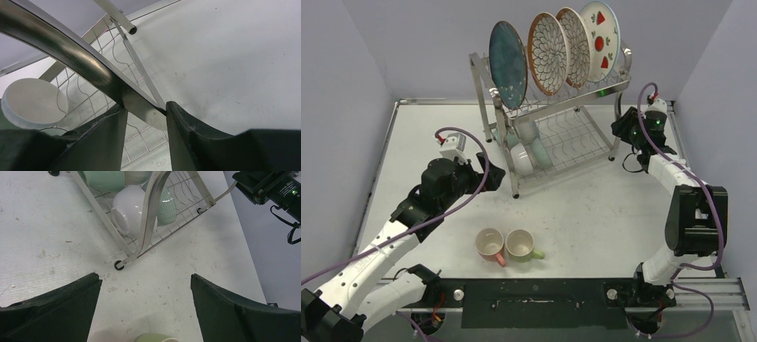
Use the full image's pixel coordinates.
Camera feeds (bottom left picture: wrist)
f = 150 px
(1) how far is the mint bowl at [166, 204] from pixel [173, 283] in real life
Round it. Reply in plain English.
Solution: 22cm or so.
(2) How far away does pixel [220, 295] sit from the point where this was shot? Round it. Reply in plain English.
Solution: Close to 9cm.
(3) Tell me which of the mint bowl at [166, 204] and the white bowl at [129, 215] is more distant from the lens. Reply in plain English.
Solution: the mint bowl
(4) From where this photo was taken, how far away is pixel [108, 204]? Round it. Reply in plain English.
Solution: 40cm from the camera.
(5) Who's closer to the camera, pixel [136, 310] or pixel [173, 283]? Reply in plain English.
Solution: It's pixel [136, 310].
(6) What depth does the camera see pixel [146, 224] at? Round it. Reply in plain English.
Solution: It's 20cm away.
(7) distance camera pixel [206, 180]
Round it. Reply in plain English.
Solution: Looks like 65cm.
(8) What's the distance from my viewpoint to pixel [165, 193]? Round it. Reply in plain English.
Solution: 32cm, roughly.
